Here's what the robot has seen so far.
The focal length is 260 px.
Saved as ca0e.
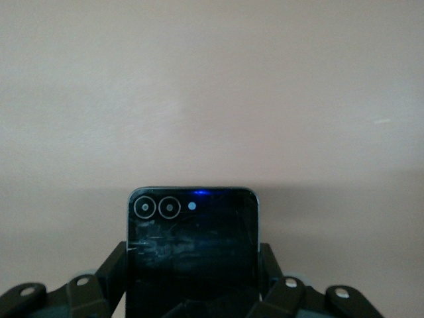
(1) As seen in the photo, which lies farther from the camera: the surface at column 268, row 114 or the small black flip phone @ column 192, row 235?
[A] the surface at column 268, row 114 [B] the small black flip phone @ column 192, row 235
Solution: A
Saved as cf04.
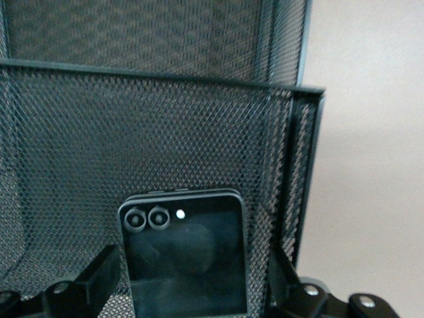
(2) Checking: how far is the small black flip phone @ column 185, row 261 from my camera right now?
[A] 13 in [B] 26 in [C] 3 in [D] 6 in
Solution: D
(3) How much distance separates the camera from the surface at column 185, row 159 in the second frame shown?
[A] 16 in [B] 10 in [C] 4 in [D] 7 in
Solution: B
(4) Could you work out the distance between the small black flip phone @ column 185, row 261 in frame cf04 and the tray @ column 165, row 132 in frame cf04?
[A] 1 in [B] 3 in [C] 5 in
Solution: C
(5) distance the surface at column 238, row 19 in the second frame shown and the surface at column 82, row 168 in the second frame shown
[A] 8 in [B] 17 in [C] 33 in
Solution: A
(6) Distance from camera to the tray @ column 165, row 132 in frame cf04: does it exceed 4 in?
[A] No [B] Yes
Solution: B
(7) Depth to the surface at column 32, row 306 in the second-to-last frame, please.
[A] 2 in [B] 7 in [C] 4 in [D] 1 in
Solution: C
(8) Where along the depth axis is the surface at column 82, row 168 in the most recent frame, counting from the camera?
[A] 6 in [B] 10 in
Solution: B
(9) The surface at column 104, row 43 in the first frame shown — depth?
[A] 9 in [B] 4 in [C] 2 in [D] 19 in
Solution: A
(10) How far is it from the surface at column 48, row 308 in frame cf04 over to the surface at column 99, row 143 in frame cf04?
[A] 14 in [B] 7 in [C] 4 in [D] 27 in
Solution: B
